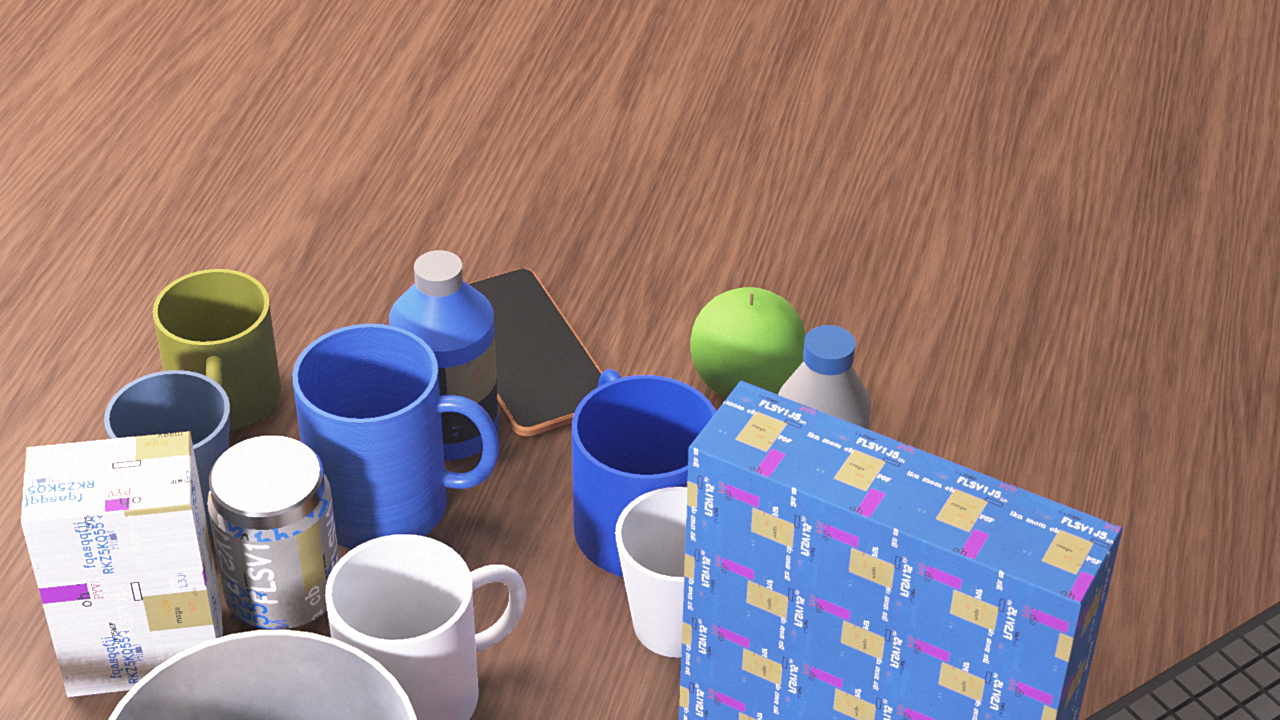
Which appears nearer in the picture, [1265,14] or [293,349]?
[293,349]

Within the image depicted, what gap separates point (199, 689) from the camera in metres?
1.216

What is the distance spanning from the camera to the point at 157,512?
1200 millimetres

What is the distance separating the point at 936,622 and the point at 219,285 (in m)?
0.622

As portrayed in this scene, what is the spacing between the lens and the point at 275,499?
1269 millimetres

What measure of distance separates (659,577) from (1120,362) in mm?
432

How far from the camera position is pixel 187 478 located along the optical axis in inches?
47.79

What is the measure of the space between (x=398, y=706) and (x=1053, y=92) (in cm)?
83.5

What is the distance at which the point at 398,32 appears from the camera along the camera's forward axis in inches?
71.02

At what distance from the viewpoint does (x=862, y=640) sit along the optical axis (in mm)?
1084

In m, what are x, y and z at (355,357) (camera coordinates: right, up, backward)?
(-0.180, 0.002, -1.380)

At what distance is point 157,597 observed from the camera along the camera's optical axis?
1.245 metres

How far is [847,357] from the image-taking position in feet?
4.201

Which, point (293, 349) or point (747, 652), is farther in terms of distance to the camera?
point (293, 349)

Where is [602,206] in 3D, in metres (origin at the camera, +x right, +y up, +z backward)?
(-0.028, 0.115, -1.638)

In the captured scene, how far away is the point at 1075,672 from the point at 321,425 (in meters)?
0.492

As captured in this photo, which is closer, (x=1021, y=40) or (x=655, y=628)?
(x=655, y=628)

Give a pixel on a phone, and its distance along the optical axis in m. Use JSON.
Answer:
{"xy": [535, 354], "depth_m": 1.504}
